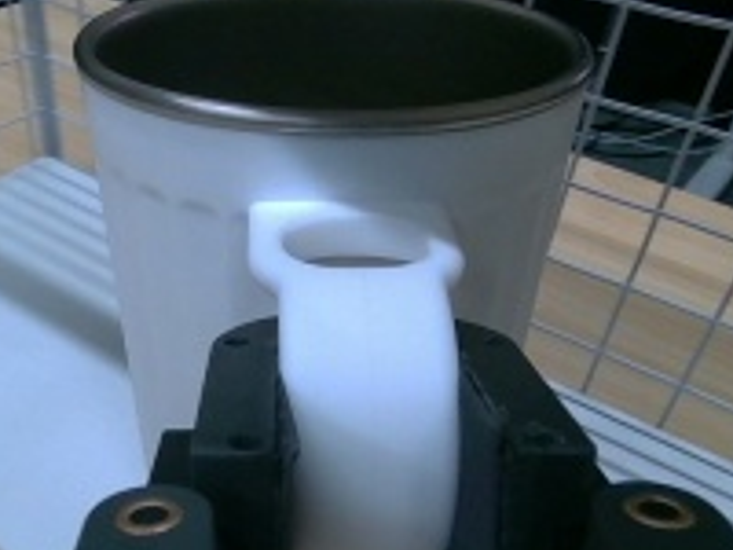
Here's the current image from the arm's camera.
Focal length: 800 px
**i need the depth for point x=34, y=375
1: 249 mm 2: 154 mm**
1

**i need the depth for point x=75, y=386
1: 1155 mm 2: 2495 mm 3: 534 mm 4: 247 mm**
4

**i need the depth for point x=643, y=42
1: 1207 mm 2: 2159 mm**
2

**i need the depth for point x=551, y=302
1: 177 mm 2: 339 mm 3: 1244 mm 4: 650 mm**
2

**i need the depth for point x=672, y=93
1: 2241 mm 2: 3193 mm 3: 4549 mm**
1

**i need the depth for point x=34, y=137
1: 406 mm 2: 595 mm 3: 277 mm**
1

